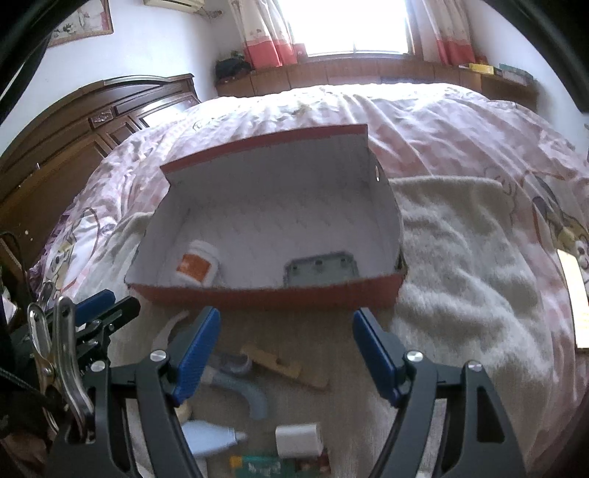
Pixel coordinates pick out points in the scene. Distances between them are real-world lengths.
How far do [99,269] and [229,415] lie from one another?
1.126ft

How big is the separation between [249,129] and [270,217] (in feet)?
0.95

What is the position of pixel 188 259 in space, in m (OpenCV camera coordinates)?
(-0.096, 0.008, 0.211)

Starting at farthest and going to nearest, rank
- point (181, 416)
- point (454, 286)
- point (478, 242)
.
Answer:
point (478, 242) > point (454, 286) > point (181, 416)

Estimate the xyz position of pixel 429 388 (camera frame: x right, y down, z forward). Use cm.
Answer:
(4.7, 4.5, 5.2)

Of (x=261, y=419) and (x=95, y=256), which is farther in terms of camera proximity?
(x=95, y=256)

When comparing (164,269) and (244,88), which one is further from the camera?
(244,88)

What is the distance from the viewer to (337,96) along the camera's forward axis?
1.564 feet

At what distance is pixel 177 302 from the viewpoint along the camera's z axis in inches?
8.44

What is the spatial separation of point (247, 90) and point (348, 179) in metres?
2.32

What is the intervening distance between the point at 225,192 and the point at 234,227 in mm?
61

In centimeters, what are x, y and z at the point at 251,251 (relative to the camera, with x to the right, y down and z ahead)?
(-3.7, 0.0, 24.8)

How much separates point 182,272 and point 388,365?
19.5 centimetres

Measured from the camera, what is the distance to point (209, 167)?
269 mm

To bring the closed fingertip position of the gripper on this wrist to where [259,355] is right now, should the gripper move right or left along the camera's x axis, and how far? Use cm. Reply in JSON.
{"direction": "left", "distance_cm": 2.2}

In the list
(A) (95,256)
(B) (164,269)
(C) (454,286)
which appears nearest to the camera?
(C) (454,286)

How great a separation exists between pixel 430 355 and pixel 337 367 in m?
0.08

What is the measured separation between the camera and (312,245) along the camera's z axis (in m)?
0.23

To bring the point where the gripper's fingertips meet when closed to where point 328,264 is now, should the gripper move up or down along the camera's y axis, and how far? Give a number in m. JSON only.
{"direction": "up", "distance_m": 0.025}

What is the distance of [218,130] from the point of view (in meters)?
0.54

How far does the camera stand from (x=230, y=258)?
25.0 cm

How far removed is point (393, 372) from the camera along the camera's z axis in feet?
0.21

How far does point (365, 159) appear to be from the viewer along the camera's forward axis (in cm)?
23.5

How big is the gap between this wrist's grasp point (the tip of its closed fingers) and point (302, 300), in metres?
0.04

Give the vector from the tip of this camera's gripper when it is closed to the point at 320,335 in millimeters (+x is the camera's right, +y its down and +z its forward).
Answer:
(28, 34, 49)

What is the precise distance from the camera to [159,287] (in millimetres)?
189

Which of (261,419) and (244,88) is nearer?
(261,419)
